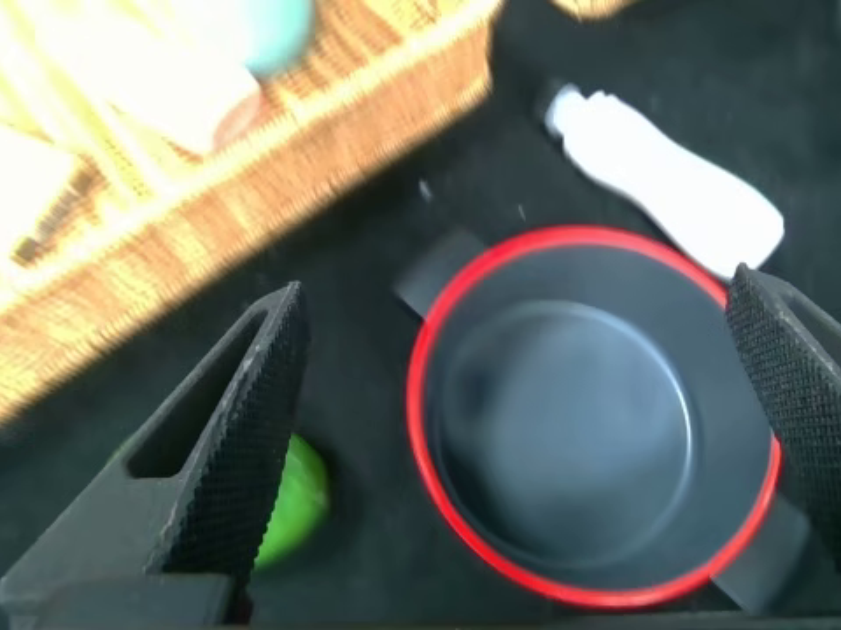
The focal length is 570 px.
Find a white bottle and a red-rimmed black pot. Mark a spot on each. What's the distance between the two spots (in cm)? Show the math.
White bottle: pixel (715, 216), depth ≈ 29.3 cm
Red-rimmed black pot: pixel (594, 445), depth ≈ 27.9 cm
Difference across the image ≈ 13.3 cm
Depth difference = 29.3 - 27.9 = 1.4 cm
Total distance = √(difference across the image² + depth difference²) = √(13.3² + 1.4²) = 13.4 cm
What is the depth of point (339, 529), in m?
0.259
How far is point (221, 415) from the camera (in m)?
0.082
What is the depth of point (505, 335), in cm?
29.8
